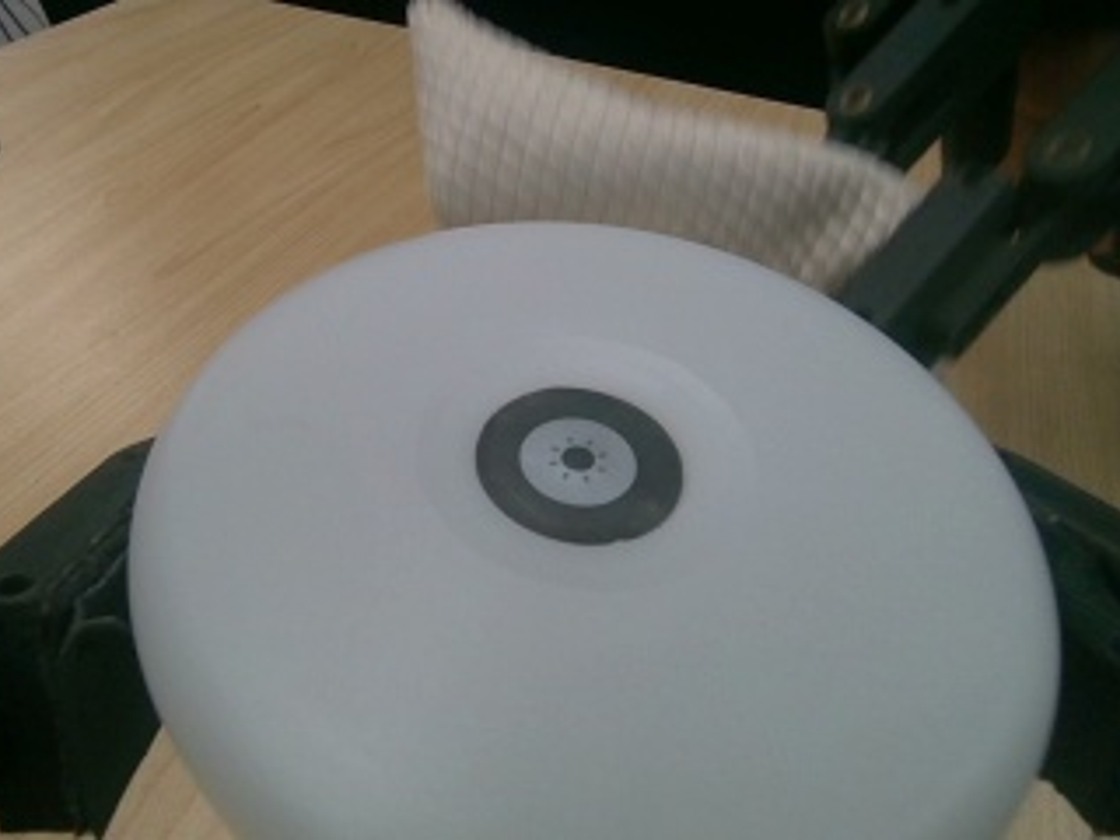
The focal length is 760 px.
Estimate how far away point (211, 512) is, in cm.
6.3
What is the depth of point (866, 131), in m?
0.124
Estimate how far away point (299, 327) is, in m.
0.080
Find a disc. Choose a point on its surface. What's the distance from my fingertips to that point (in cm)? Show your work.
Where the fingertips would meet: at (531, 470), depth ≈ 11.4 cm
Disc: at (593, 572), depth ≈ 5.9 cm
Ahead = object depth - fingertip depth = 5.9 - 11.4 = -5.5 cm
Right of the fingertips ≈ 0.0 cm
Down from the fingertips ≈ 0.4 cm
Straight-line distance = √(ahead² + right² + down²) = √((-5.5)² + 0.0² + 0.4²) = 5.5 cm
